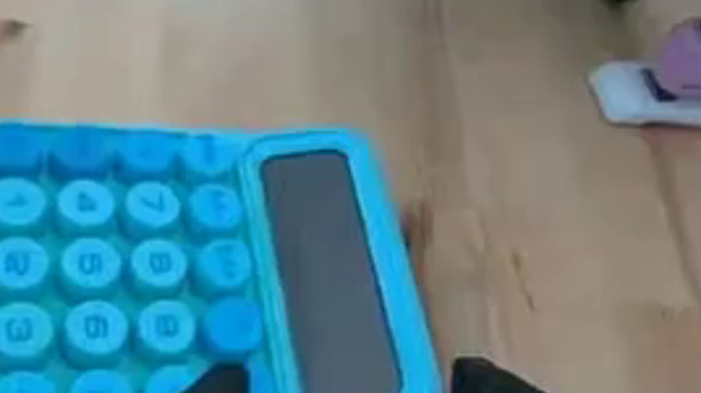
Work out how far the spot at <388, 95> is from the camera's viewpoint.
35.0 cm
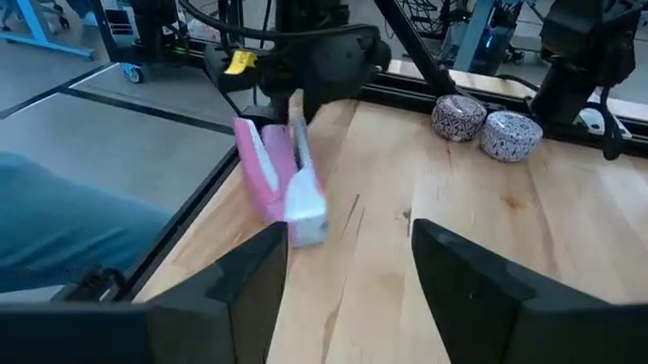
Work out how far the spot at <579, 224> is from the camera's viewpoint.
32.0 cm
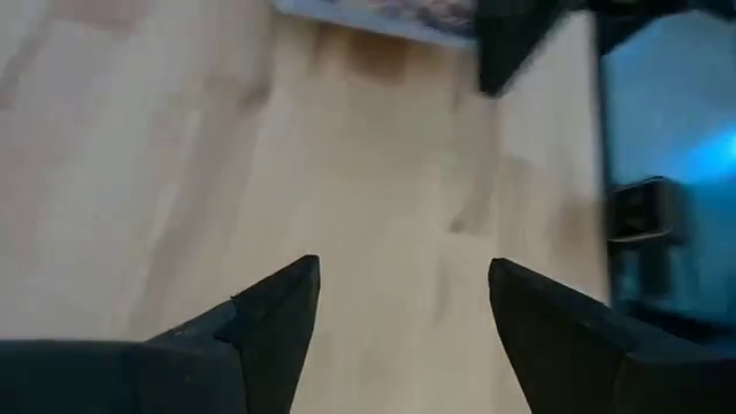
Work out how far the spot at <234, 112> is from the camera's viewpoint.
24.9 cm
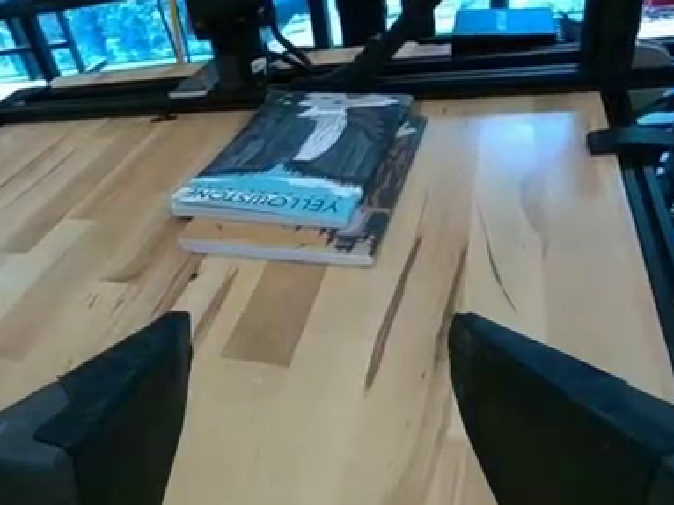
Work out how far the spot at <569, 483> is from the camera's viewpoint.
7.5 cm
